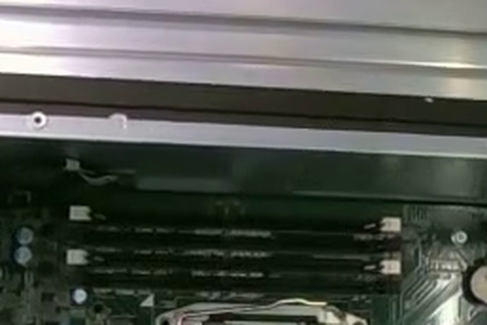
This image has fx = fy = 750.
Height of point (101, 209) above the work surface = 23 millimetres
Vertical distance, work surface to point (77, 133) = 171 millimetres
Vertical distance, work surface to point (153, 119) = 171 millimetres
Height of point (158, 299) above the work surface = 20 millimetres
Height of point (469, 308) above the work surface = 19 millimetres
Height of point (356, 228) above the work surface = 23 millimetres
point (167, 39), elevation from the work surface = 0 millimetres
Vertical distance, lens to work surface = 390 millimetres
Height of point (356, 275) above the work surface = 23 millimetres
